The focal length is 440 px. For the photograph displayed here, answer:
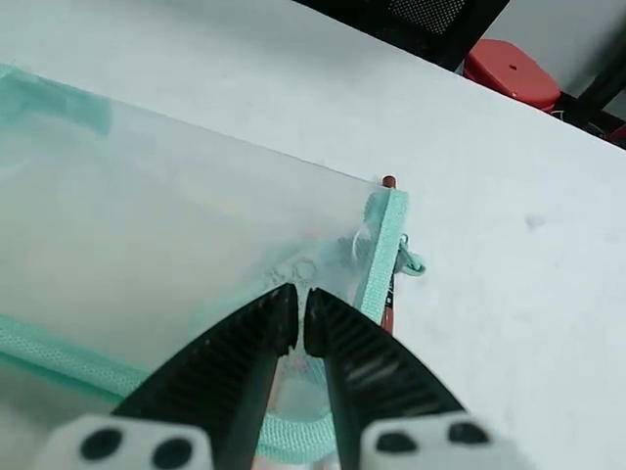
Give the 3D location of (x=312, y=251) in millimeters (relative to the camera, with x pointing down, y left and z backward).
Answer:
(9, 6, -249)

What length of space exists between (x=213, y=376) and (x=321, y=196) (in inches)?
7.18

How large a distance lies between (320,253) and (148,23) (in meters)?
0.20

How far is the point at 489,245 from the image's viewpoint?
28.4cm

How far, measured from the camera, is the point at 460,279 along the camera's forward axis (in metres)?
0.26

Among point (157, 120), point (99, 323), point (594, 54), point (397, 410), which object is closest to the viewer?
point (397, 410)

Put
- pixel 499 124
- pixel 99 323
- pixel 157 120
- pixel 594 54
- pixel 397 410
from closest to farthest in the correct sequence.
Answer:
pixel 397 410, pixel 99 323, pixel 157 120, pixel 499 124, pixel 594 54

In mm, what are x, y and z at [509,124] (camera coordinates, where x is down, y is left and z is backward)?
(-95, -160, -379)

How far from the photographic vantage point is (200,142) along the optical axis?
10.44 inches

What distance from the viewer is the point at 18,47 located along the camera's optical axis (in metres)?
0.25

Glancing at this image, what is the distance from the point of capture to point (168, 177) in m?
0.25

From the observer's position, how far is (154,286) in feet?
0.68

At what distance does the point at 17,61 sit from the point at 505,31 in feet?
6.71

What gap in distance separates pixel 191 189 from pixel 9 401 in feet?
0.42

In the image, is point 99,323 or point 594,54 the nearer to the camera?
point 99,323

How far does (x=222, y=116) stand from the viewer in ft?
0.90

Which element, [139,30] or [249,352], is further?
[139,30]

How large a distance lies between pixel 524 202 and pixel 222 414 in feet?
0.96

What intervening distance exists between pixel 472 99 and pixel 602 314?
0.662ft

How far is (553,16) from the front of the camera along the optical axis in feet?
6.01

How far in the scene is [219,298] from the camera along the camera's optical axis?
21.6 cm

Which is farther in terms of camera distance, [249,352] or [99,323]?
[99,323]

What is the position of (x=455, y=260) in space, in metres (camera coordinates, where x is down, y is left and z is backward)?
(0.015, -0.080, -0.267)
